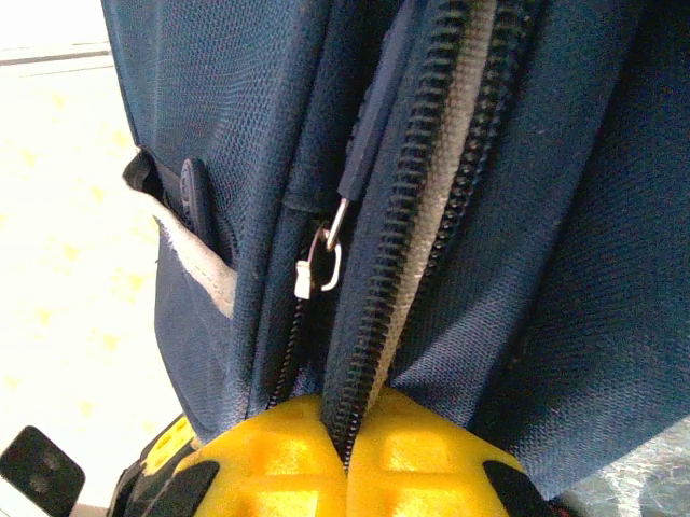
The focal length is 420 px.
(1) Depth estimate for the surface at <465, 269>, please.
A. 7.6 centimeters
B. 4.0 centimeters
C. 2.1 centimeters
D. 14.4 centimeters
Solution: A
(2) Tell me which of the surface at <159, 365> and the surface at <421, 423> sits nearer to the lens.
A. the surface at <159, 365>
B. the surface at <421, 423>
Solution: B
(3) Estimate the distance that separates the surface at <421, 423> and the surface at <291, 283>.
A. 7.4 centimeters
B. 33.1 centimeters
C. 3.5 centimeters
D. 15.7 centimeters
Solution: C
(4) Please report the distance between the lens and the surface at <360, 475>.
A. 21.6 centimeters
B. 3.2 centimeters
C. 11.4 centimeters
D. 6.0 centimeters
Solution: D
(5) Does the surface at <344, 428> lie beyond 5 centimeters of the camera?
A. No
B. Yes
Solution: B
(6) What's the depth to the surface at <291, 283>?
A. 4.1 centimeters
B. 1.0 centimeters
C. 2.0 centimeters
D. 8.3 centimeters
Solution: D
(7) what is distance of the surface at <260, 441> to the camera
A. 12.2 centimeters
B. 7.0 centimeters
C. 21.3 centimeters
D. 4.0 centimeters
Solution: B
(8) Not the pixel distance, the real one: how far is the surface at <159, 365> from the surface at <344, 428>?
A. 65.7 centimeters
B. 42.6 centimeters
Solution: A
